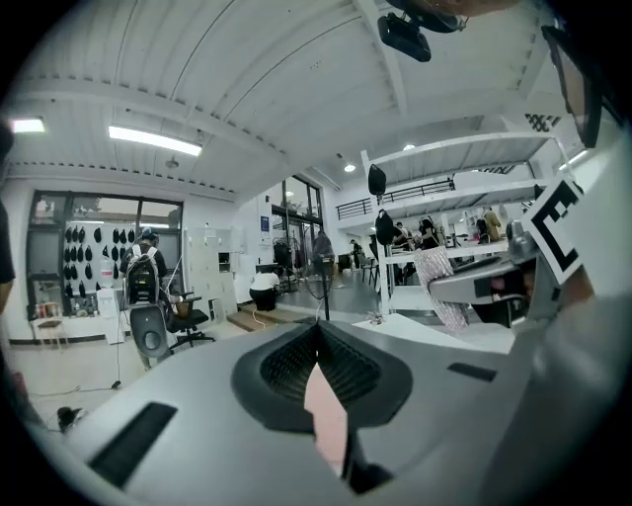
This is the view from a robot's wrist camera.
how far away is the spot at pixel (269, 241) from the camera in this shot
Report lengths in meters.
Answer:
Approx. 4.064 meters.
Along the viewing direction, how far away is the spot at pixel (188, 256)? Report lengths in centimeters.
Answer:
Approx. 208.2 centimeters.
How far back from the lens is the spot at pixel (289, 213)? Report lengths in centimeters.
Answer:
Approx. 505.9 centimeters.
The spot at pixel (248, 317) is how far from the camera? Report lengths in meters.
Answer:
Approx. 2.382 meters.
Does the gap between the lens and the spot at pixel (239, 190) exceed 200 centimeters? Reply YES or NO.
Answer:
YES.
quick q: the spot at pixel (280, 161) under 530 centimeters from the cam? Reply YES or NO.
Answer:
YES.
